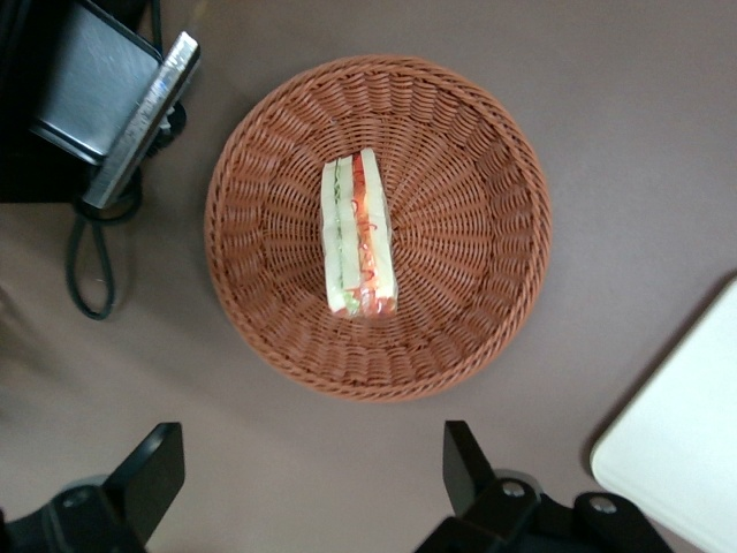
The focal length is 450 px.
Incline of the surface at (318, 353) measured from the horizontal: 57°
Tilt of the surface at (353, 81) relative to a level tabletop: 56°
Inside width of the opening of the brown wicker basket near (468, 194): 273 mm
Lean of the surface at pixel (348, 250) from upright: 49°
